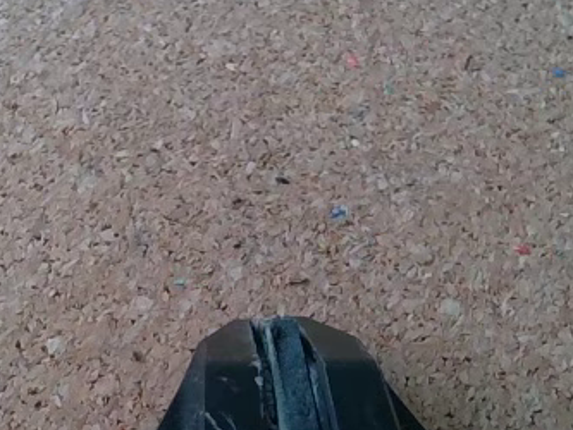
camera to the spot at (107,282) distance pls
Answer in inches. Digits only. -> 4.3
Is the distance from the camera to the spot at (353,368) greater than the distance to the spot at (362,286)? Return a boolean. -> false
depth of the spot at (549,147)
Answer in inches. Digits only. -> 5.1
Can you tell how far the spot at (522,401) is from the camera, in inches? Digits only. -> 4.0
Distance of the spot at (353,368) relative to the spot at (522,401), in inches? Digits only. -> 1.5
